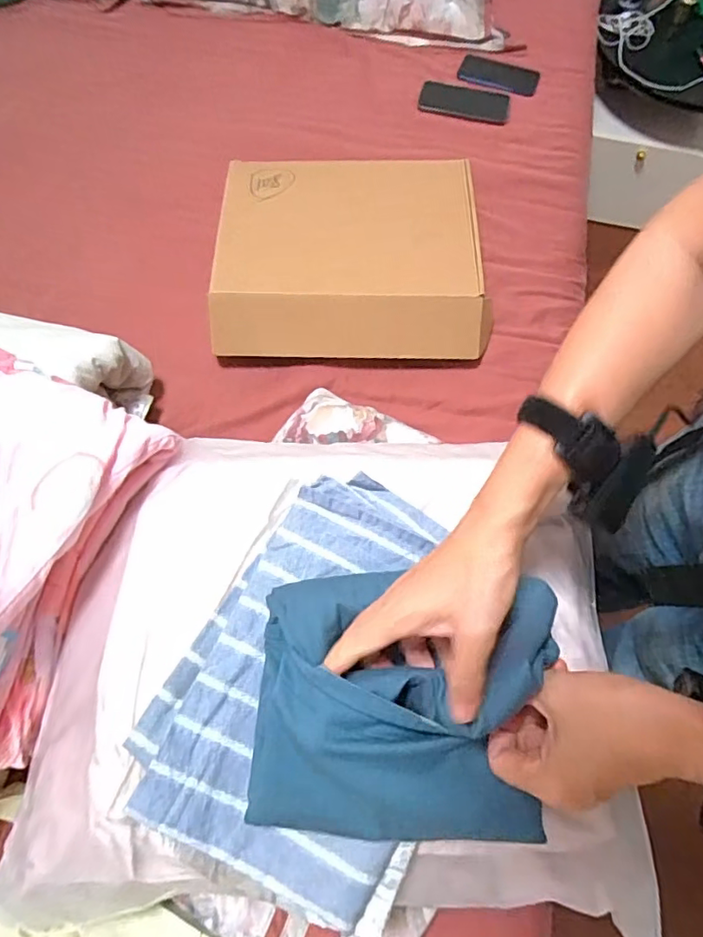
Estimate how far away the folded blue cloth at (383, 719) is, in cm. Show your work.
Edges: (264, 660), (558, 660)
True span ~ 19.9 cm
Span in the image = 558 - 264 = 294 px
Focal length ~ 550 px
Distance from the camera = focal length * true span / span in the image = 550 * 19.9 / 294 = 37.2 cm
